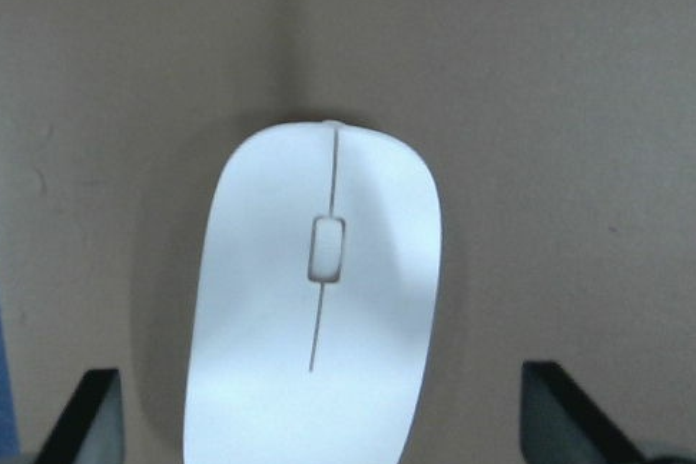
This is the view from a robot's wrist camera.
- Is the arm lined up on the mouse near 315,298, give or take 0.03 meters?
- Yes.
